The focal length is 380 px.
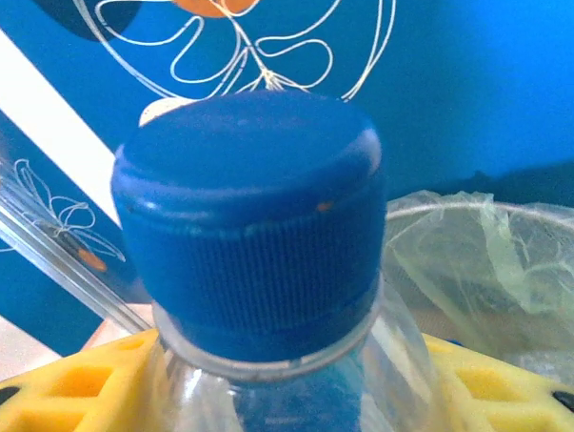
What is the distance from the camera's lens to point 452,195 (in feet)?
0.877

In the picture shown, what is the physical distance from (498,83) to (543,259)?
0.359 ft

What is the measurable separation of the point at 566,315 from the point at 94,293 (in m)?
0.772

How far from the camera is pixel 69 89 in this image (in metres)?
0.365

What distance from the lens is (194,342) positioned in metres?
0.069

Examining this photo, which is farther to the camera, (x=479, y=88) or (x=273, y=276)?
(x=479, y=88)

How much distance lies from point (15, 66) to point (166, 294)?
43.4 centimetres

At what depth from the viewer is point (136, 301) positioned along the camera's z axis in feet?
2.451

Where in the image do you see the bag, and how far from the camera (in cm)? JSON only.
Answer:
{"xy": [489, 263], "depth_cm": 27.4}

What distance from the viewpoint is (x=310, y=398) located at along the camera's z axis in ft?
0.221

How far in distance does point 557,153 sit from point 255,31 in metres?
0.206

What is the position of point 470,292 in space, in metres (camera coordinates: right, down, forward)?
(0.151, 0.063, 0.310)

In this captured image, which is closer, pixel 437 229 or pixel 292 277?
pixel 292 277

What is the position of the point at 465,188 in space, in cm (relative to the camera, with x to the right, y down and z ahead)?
(13.0, -2.0, 27.2)

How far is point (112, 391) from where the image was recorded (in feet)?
0.207

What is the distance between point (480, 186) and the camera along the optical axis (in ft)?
0.875

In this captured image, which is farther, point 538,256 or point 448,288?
point 448,288

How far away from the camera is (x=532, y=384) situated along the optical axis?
6.7cm
